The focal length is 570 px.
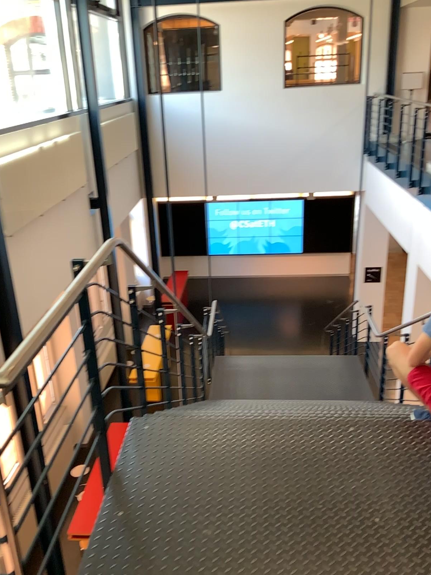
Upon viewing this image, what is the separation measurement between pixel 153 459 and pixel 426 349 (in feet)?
4.51

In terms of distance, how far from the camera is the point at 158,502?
2267 millimetres

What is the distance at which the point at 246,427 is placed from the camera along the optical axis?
108 inches

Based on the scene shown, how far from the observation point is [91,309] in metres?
2.46

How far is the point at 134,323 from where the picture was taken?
132 inches

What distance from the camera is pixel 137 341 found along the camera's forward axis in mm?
3427

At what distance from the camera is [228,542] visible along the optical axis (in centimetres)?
206

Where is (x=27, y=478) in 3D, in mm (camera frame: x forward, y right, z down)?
(1780, -594, 603)

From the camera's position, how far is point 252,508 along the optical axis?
2229mm

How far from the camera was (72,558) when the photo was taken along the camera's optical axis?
201 cm

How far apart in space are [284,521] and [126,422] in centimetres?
110

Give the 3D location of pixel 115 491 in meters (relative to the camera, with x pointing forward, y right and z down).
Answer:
(2.34, -0.41, 0.85)

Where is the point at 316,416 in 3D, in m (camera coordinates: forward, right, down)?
(2.88, 0.51, 0.66)

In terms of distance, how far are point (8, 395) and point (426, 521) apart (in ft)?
5.16

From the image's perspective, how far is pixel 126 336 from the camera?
10.6 ft
